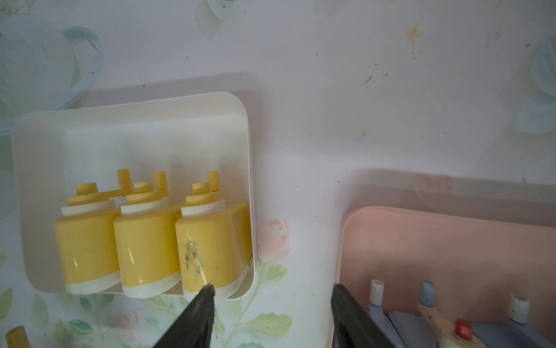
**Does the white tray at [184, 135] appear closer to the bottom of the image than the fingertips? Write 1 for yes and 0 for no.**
0

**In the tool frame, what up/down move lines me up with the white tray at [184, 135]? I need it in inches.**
Up 1.1 in

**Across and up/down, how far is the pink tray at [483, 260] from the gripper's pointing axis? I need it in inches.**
Right 8.2 in / down 2.5 in

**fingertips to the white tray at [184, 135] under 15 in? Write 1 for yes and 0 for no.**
1

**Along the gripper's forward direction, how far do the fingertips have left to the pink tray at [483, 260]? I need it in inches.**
Around 3.1 in

